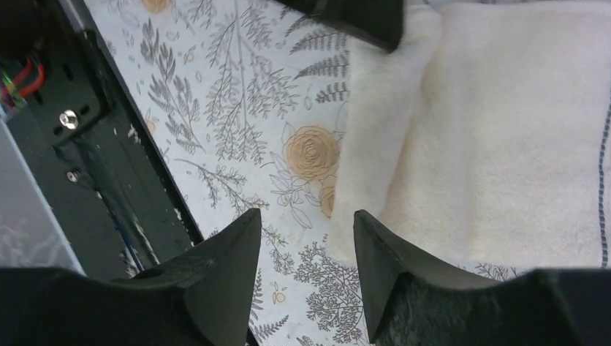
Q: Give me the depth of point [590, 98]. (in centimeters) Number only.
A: 18.2
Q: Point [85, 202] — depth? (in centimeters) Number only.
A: 28.2
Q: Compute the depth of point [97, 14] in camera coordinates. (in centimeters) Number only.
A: 26.3
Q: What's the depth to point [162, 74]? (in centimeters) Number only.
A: 25.4
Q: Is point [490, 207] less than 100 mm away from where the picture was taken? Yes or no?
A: no
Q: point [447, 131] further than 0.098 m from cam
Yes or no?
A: yes
